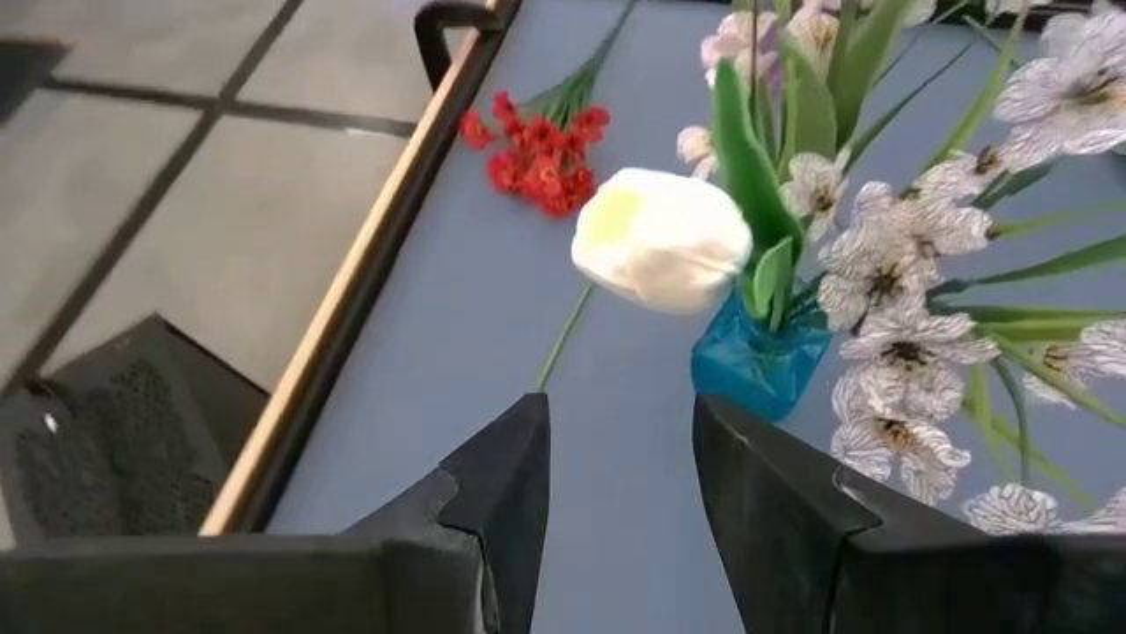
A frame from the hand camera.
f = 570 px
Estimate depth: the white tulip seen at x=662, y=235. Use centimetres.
12.4 centimetres

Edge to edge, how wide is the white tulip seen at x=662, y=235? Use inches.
1.6 inches

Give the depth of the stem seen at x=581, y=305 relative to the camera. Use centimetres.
45.9 centimetres

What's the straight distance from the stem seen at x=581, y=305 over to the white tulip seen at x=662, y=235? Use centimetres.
33.6 centimetres

